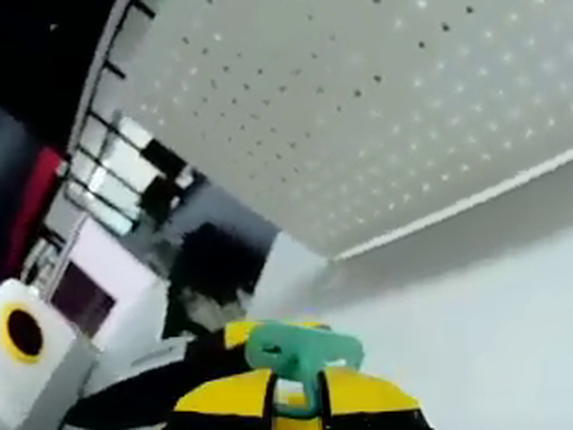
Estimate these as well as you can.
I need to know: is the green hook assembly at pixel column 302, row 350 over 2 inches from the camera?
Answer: yes
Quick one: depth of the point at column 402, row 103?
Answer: 13.0 inches
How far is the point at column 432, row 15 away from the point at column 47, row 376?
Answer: 13.1 inches
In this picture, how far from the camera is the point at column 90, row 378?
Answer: 6.9 inches
